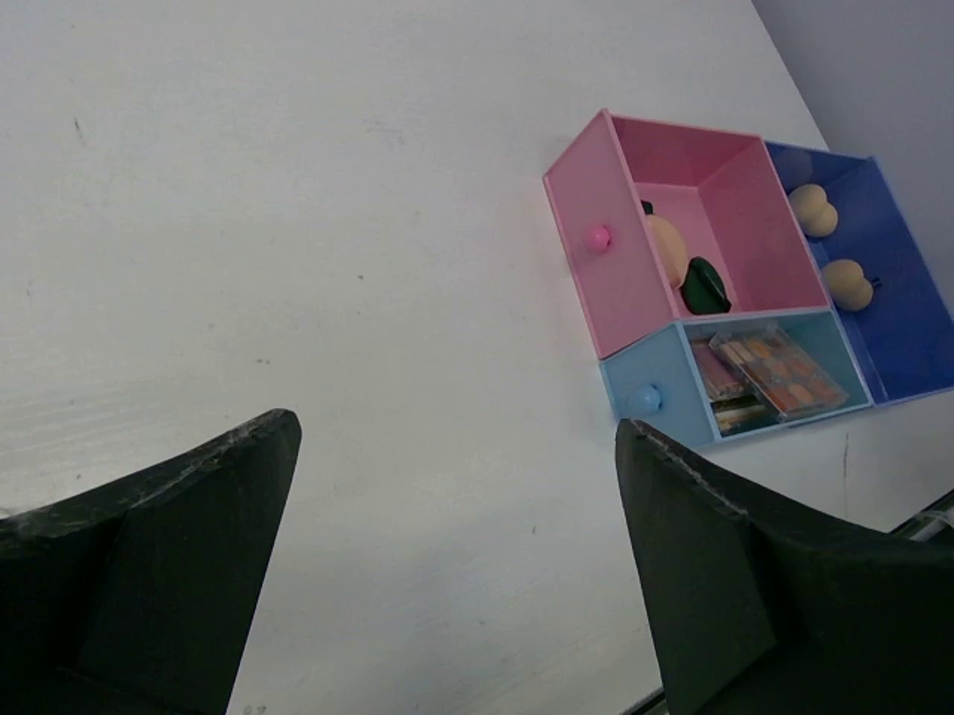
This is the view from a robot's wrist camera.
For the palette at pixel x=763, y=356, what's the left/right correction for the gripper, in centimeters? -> 19.7 cm to the right
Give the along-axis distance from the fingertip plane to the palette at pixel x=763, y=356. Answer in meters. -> 0.171 m
